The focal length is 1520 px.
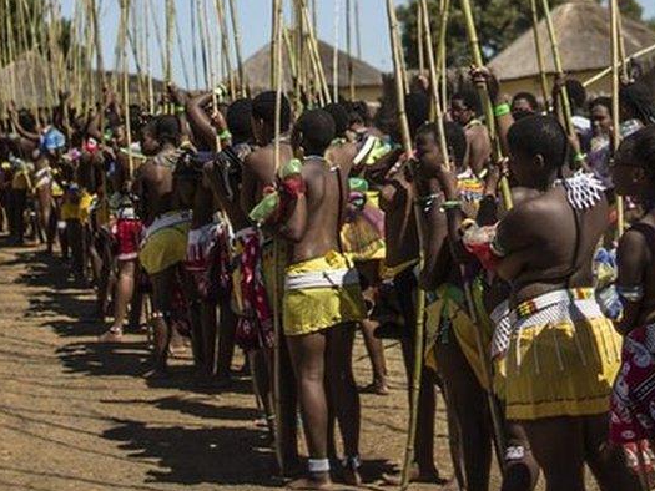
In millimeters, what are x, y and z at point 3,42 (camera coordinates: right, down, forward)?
(-4173, -2610, 19395)

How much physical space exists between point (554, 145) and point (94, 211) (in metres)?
8.84

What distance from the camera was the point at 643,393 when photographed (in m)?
4.88

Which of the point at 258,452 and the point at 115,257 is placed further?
the point at 115,257

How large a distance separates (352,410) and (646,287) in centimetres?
266

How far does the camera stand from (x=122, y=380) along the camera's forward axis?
10.4 m

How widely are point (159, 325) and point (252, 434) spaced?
2.16 meters

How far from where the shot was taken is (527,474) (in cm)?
577

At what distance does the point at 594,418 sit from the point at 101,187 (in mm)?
8785

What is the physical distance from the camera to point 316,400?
713 cm

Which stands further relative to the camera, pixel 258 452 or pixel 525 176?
pixel 258 452

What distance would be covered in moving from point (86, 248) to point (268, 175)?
7778 millimetres

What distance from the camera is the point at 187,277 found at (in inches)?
404

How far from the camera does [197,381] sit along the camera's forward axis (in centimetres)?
1013

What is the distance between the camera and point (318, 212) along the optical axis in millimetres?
7112

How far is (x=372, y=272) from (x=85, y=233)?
6613 mm

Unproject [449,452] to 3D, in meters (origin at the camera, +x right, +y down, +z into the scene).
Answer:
(0.61, 1.04, 7.72)

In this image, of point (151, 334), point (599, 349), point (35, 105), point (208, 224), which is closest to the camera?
point (599, 349)

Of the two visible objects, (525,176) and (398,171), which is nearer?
(525,176)

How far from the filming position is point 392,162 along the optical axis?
7.39 metres

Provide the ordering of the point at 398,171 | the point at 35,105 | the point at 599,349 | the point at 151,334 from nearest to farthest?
the point at 599,349
the point at 398,171
the point at 151,334
the point at 35,105

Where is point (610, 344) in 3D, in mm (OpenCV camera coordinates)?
(960, 336, 5244)

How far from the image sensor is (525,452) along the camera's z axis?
19.0 ft
